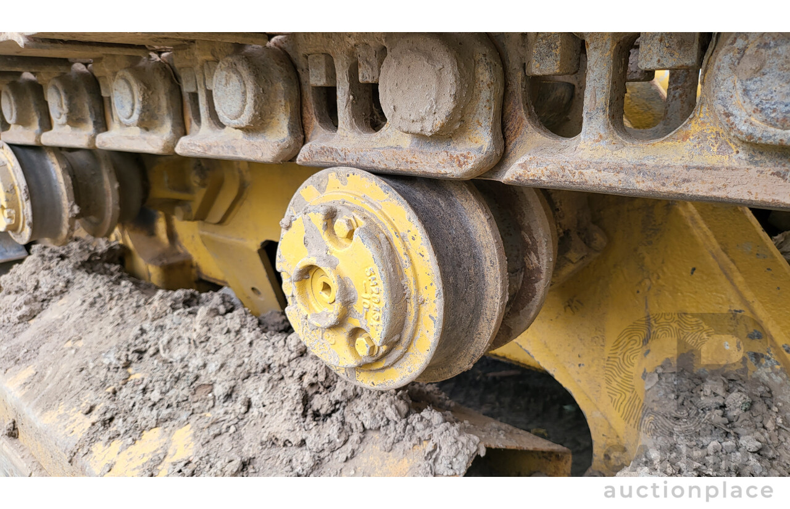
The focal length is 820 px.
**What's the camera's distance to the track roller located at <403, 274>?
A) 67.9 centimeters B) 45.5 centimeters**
A

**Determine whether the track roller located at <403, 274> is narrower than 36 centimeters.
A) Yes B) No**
A

